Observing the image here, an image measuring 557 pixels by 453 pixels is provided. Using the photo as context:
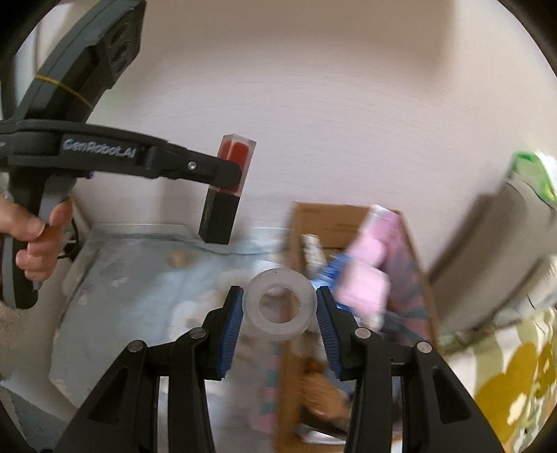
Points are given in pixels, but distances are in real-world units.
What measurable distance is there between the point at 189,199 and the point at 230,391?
0.31m

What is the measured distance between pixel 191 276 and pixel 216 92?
282mm

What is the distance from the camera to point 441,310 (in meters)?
0.37

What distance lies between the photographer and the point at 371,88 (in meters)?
0.20

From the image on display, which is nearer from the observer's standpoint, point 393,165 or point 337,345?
point 337,345

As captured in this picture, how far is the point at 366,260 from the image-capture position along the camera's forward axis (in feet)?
0.97

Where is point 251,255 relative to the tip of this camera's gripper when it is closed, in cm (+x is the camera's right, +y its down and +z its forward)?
(-4.6, -0.4, 22.4)

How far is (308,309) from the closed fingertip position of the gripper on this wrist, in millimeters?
25

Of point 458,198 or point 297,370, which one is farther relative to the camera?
point 458,198

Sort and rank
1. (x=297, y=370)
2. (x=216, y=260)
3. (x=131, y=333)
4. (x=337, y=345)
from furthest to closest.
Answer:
(x=216, y=260) → (x=131, y=333) → (x=297, y=370) → (x=337, y=345)

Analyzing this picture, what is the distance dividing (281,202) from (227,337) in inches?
10.72

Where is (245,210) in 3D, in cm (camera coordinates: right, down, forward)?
(-5.5, -4.3, 35.0)

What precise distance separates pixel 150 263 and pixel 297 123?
13.28 inches

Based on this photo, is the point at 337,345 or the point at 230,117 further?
the point at 230,117

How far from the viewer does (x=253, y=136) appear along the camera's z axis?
0.27 metres

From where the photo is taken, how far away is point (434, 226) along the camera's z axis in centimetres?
32.5

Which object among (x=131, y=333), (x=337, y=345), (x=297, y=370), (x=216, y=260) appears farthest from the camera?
(x=216, y=260)

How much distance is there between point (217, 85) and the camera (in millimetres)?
223

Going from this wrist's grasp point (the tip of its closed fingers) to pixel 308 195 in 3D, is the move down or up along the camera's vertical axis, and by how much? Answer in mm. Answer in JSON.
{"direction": "up", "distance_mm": 98}

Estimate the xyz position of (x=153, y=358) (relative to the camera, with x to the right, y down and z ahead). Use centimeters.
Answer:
(-4.8, 4.7, 6.2)

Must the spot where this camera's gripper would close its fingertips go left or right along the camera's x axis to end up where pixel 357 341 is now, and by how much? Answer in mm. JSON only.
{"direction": "right", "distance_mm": 28}

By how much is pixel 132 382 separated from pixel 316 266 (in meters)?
0.25

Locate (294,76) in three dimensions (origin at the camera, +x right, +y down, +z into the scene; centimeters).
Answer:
(2.0, -19.6, 20.8)

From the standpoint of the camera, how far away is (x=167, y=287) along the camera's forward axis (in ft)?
1.02

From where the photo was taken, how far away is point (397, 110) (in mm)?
212

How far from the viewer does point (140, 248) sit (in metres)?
0.36

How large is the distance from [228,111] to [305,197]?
0.553ft
